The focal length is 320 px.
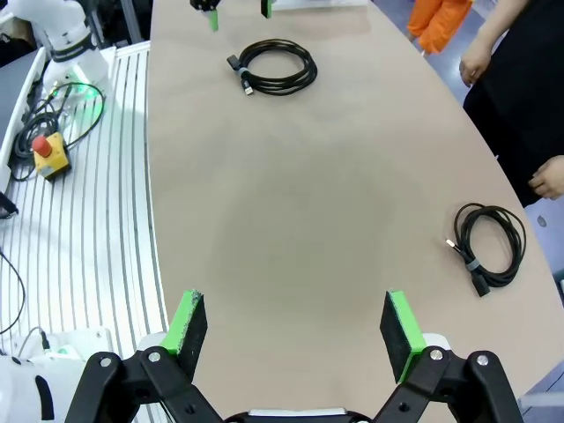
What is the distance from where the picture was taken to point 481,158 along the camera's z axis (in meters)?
0.496

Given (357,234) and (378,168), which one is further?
(378,168)

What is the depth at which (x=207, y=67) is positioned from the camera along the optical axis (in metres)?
0.553

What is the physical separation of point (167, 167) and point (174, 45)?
334mm

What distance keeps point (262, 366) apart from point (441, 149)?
44.5 centimetres

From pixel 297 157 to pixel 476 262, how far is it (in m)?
0.305

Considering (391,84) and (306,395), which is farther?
(391,84)

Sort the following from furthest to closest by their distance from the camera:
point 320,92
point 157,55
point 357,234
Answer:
point 157,55, point 320,92, point 357,234

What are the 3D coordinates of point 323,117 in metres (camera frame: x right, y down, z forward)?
(0.068, -0.168, 0.506)

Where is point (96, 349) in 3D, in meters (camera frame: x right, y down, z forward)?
(-0.319, 0.223, 0.445)

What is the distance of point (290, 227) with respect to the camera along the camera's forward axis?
418mm

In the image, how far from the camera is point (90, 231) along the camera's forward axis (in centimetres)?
55.2

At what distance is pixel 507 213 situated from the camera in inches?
17.63

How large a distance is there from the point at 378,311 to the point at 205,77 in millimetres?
491

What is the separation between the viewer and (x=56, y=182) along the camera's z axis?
0.597 m

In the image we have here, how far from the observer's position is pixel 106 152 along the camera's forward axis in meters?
0.634

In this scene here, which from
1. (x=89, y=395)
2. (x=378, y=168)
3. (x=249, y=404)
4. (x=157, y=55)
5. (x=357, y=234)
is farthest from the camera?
(x=157, y=55)

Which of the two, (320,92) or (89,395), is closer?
(89,395)

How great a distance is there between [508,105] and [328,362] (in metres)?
0.723

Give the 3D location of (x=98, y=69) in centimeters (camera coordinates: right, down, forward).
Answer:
(-51.3, -41.6, 70.8)

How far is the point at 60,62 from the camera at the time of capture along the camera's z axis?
613 mm

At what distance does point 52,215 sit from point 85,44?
448mm

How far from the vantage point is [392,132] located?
1.650 ft
